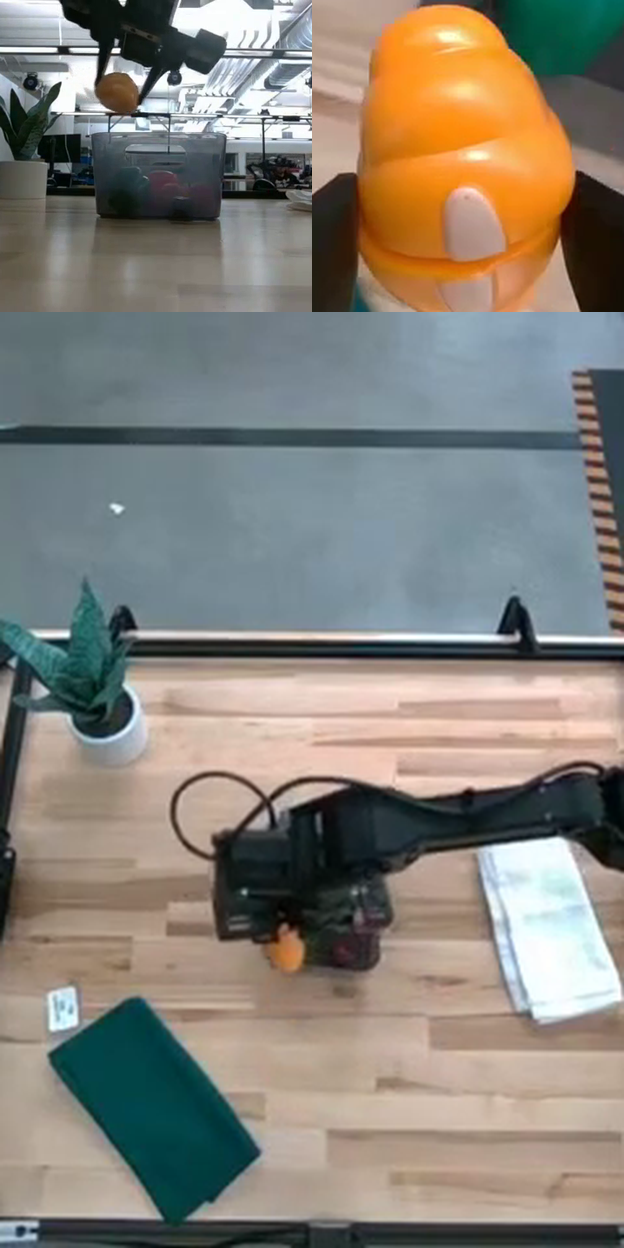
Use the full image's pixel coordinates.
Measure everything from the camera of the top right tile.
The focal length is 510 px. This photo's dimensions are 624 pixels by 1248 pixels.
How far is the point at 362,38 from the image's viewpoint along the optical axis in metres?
0.23

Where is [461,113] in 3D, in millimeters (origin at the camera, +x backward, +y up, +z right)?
(-86, 7, -1)

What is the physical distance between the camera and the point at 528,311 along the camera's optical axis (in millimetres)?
290

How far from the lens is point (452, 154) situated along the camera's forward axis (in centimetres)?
8.7

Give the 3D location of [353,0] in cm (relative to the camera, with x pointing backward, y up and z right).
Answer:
(-22.4, 7.0, -5.2)

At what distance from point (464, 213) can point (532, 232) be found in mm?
14

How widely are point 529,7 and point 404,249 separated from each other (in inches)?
4.11

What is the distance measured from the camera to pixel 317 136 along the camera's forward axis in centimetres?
26.5

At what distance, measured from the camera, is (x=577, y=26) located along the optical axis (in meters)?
0.17

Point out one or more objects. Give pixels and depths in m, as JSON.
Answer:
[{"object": "orange toy vegetable", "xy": [463, 160], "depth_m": 0.087}]

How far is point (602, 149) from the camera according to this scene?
23.5cm

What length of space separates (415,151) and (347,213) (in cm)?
1.6

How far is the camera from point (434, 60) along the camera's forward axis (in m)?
0.09

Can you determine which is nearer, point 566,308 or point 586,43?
point 586,43

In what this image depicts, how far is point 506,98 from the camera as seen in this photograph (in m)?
0.09

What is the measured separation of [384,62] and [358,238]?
3.4 cm

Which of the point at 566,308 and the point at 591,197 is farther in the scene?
the point at 566,308

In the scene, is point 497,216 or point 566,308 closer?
point 497,216
